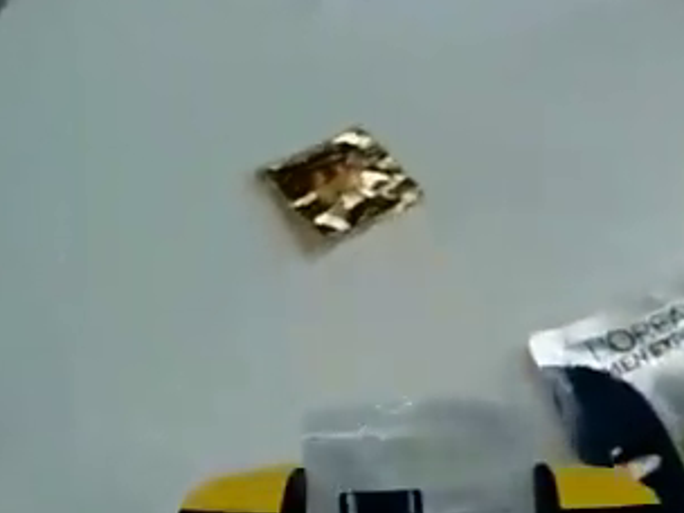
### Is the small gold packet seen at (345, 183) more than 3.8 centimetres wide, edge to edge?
Yes

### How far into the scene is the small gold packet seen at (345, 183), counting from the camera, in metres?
0.234 metres

